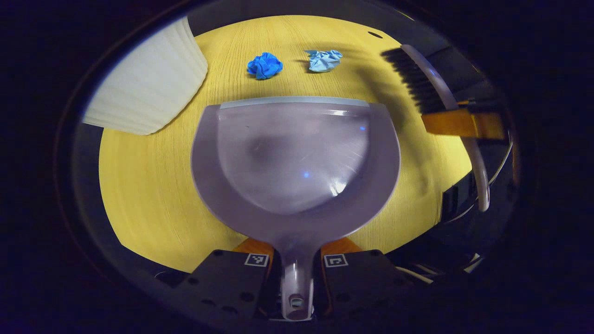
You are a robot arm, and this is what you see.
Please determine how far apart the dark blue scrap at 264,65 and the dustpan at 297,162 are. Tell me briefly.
Around 15.8 cm, point to point.
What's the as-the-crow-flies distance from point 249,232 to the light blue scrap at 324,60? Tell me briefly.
Close to 26.9 cm.
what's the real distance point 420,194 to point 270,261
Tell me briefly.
The distance is about 25.8 cm.
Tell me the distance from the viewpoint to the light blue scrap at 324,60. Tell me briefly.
Estimated at 16.8 cm.
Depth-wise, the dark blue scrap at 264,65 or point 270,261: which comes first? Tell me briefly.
Going with point 270,261.
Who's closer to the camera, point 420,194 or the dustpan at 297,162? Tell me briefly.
The dustpan at 297,162 sits closer.
